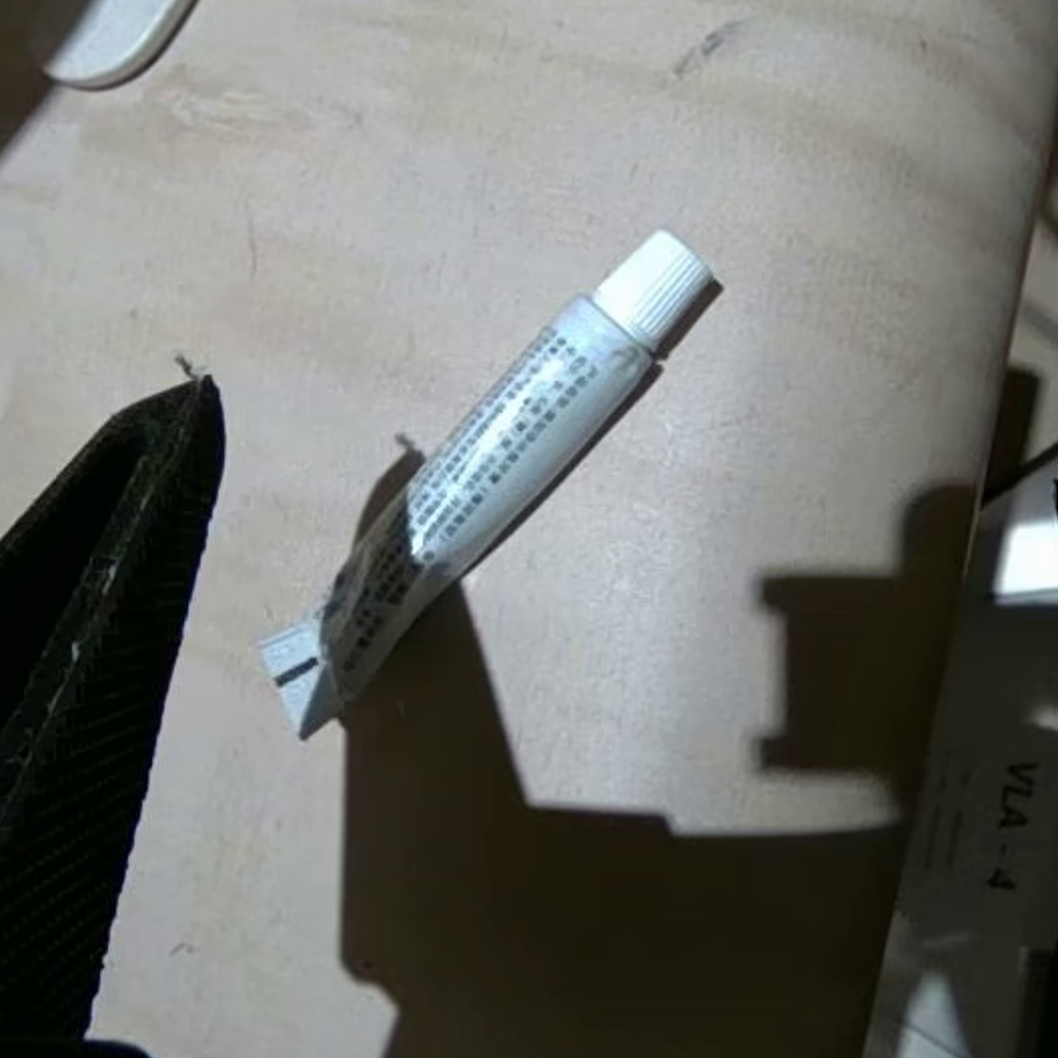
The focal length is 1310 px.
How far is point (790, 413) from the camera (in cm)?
16.1
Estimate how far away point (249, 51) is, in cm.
18.5
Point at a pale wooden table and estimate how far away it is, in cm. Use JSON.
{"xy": [660, 43], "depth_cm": 16.9}
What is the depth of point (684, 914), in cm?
15.6
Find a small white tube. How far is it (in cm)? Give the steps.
Position in the image: (479, 479)
Edges: (281, 695), (692, 253)
Size in pixels = sqrt((692 - 281)^2 + (695 - 253)^2) = 604 px
Real size ≈ 7.5 cm
Depth = focal length * real size / size in pixels = 1310 * 7.5 / 604 = 16.3 cm
